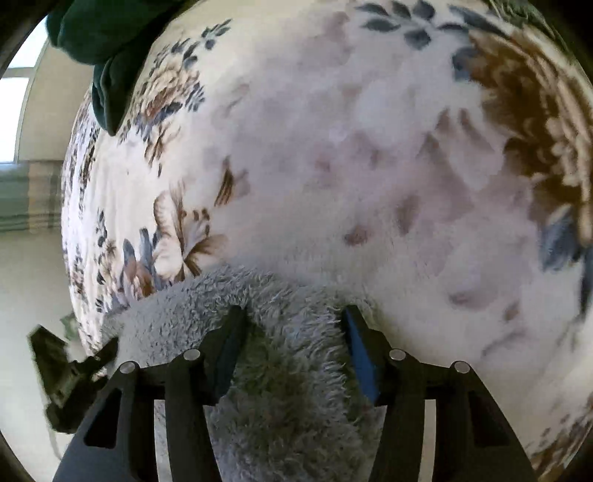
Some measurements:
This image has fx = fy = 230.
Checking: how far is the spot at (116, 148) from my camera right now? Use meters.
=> 0.330 meters
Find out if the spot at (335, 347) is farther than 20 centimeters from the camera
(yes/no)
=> No
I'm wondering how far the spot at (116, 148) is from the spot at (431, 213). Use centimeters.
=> 52.4 centimeters
